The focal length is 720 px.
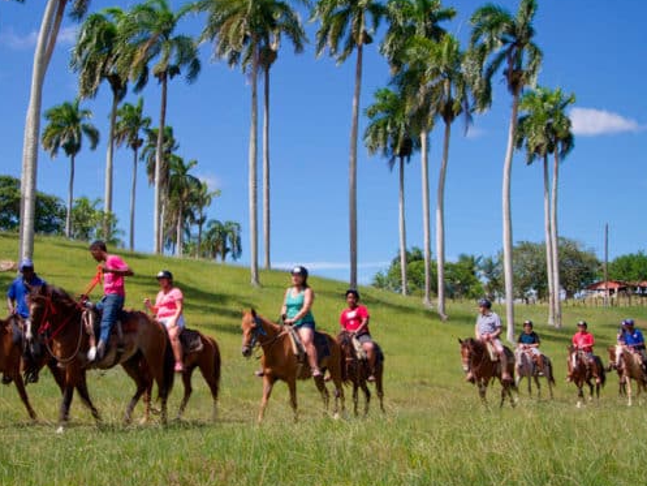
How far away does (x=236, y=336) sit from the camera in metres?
26.5

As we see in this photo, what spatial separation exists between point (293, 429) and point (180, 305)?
16.2 feet

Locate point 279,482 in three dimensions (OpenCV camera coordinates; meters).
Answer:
(-0.36, 1.95, 5.84)

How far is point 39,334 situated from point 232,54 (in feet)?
103

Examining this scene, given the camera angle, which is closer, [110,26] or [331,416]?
[331,416]

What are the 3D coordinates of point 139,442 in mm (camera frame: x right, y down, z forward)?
(-2088, 2266, 8060)

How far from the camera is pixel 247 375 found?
821 inches

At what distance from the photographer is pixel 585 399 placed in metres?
21.8

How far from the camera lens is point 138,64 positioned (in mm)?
43786

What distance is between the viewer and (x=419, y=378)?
78.5 ft

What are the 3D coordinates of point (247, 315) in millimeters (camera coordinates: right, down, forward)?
(-1285, 1237, 12153)

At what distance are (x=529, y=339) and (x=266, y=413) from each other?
9788mm

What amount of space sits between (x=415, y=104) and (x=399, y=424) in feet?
113

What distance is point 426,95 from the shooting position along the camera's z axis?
1660 inches

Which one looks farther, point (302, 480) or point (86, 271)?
point (86, 271)

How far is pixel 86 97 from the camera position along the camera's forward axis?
4976 cm

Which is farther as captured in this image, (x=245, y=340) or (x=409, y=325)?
(x=409, y=325)

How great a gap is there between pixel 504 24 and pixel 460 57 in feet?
14.2

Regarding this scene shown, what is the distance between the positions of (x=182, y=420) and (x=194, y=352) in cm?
125

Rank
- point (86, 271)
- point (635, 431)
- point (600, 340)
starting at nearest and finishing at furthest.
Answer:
point (635, 431), point (86, 271), point (600, 340)

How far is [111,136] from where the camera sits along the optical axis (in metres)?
51.9

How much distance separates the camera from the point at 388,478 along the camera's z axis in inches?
230

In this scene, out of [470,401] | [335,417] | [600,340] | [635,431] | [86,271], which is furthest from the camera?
[600,340]
